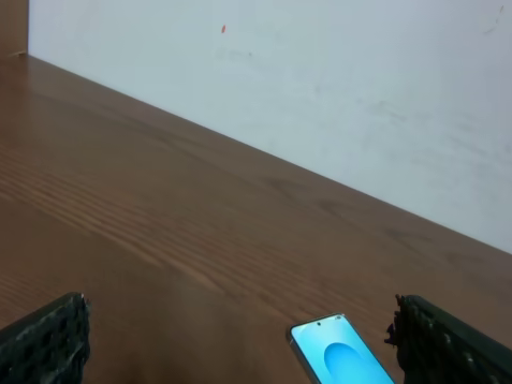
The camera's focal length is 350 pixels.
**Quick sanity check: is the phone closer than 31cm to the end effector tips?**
Yes.

